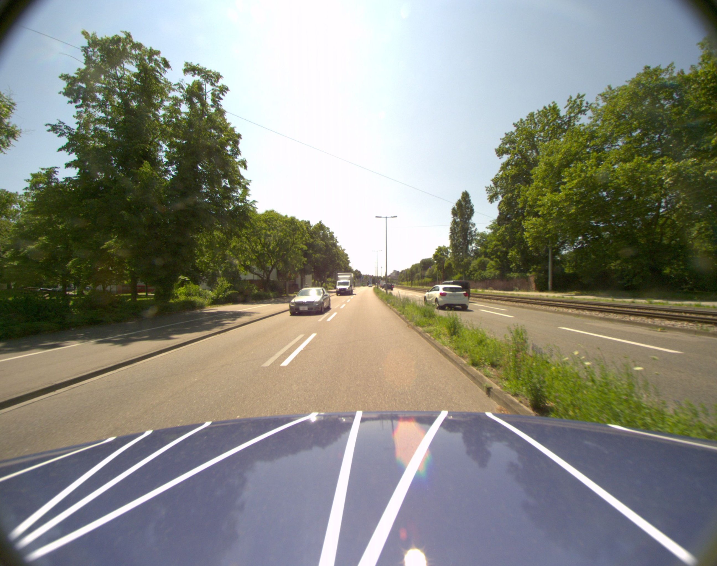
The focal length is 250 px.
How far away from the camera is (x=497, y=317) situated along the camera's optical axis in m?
11.7

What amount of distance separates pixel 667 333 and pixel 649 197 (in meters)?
17.4

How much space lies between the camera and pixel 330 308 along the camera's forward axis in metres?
16.5

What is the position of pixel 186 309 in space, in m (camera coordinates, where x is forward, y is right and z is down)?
(13.93, -9.60, 1.31)

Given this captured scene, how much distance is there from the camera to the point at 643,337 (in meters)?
7.74

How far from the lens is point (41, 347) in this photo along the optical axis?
6637mm

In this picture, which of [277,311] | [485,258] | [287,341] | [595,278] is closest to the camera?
[287,341]

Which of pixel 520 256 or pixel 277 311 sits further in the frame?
pixel 520 256

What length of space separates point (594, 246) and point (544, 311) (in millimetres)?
19432

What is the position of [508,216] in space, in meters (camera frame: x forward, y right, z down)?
(47.11, 27.78, -12.93)

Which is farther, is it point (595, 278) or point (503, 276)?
point (503, 276)

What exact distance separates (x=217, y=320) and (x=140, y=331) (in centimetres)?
292

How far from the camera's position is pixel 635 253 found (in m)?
21.1

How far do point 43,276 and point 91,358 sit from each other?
5002cm

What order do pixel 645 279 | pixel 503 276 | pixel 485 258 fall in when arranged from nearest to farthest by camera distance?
pixel 645 279 → pixel 503 276 → pixel 485 258

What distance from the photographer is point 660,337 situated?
7.71 meters

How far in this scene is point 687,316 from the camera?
11.1m

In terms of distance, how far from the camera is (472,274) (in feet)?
177

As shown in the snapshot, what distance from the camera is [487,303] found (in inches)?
794

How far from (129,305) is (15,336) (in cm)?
379

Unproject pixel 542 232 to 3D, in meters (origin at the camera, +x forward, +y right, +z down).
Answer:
(27.34, 19.85, -5.74)

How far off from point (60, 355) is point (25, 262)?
4521 cm

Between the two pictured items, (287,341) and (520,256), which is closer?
(287,341)
